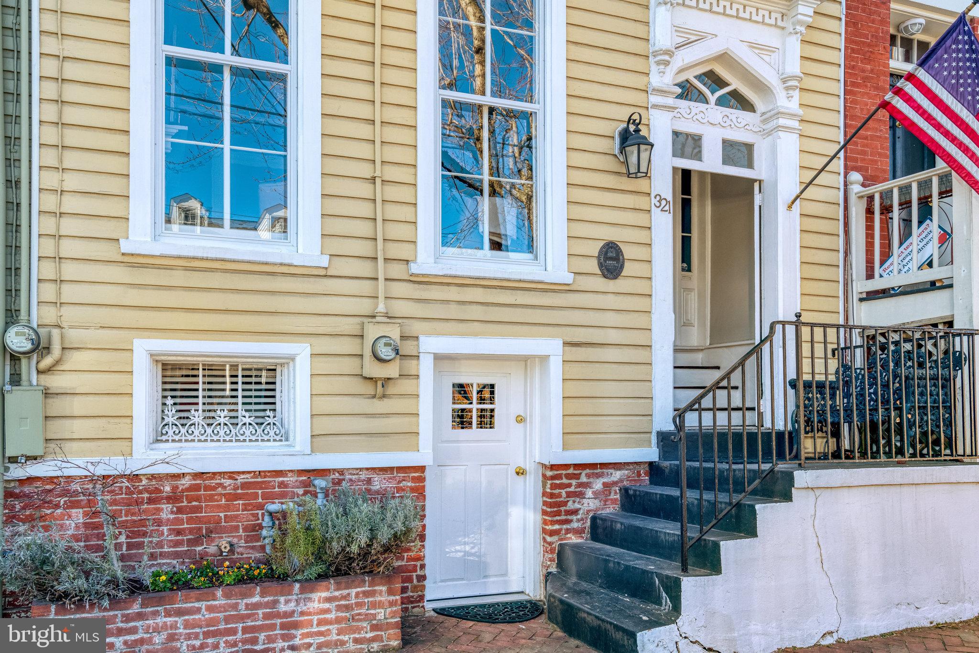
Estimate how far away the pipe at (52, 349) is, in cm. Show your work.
Edges: (52, 327), (47, 371)
Physical size: about 27.1 cm
Apparent size = sqrt((52 - 47)^2 + (371 - 327)^2) = 44 px
Focal length: about 730 px
Distance = focal length * physical size / apparent size = 730 * 27.1 / 44 = 449.6 cm
